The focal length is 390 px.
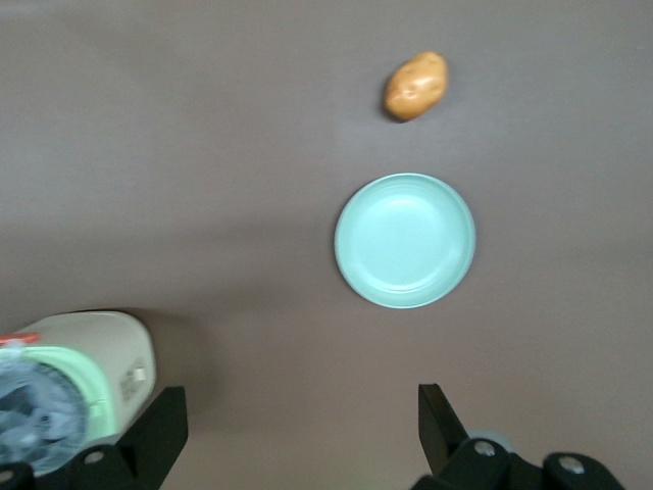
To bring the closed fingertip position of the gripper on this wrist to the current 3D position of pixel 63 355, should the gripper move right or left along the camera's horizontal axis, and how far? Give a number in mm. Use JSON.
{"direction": "left", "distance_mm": 295}

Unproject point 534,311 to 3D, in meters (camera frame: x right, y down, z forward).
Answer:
(0.318, 0.104, 0.612)

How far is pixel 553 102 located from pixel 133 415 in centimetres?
74.1

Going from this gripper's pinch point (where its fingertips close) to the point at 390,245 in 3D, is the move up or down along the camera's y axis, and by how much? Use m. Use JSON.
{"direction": "up", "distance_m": 0.054}

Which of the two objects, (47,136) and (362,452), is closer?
(47,136)

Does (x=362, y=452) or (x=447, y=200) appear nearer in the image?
(x=447, y=200)

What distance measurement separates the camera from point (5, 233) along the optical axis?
583 mm

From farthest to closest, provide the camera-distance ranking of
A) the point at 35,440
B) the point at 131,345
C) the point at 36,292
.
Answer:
the point at 36,292 → the point at 131,345 → the point at 35,440

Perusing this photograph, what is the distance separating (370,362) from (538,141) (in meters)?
0.417

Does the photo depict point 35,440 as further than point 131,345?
No

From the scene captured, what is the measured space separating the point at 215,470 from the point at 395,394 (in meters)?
0.330

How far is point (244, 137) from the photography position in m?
0.562

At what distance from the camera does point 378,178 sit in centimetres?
57.5

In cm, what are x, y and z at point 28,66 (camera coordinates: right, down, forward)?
(-42.1, -24.9, 54.2)

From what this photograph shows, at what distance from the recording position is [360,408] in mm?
640

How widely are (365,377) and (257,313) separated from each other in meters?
0.201

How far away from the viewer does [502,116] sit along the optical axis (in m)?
0.559

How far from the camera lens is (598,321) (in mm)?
616

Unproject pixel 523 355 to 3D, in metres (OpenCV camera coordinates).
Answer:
(0.309, 0.176, 0.625)

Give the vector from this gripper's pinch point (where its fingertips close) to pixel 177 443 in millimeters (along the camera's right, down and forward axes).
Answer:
(-42, 13, -24)

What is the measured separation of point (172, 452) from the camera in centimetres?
12.5

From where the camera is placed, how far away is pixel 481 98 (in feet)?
1.820

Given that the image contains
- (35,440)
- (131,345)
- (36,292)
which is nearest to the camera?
(35,440)

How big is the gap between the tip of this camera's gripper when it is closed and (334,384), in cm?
50.6

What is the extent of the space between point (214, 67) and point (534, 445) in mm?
779

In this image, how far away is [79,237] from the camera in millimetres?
585

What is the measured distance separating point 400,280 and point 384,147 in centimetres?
19.7
